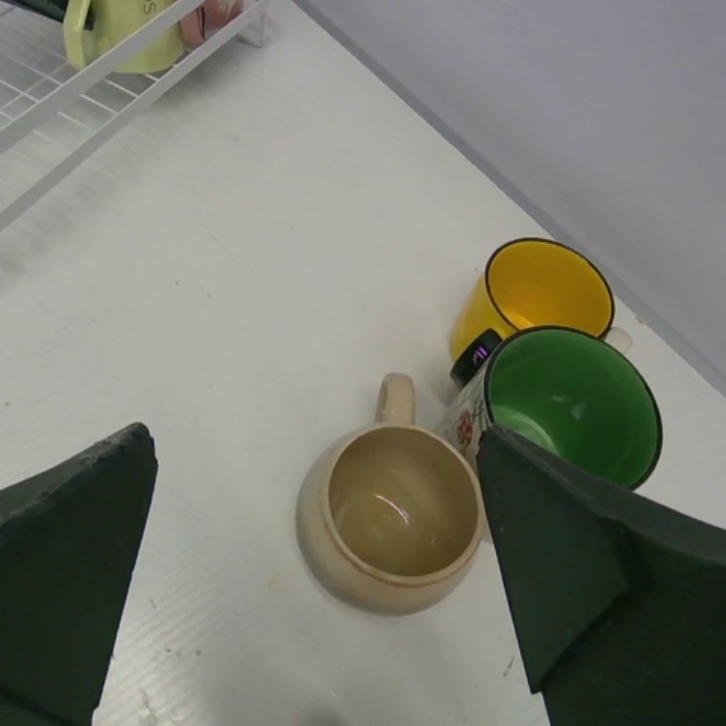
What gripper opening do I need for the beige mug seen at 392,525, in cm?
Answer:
9.2 centimeters
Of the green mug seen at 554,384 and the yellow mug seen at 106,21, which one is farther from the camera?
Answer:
The yellow mug
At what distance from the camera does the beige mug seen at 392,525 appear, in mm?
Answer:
370 millimeters
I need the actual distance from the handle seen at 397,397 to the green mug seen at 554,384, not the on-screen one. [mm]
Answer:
109 millimeters
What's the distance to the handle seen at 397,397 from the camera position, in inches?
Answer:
13.6 inches
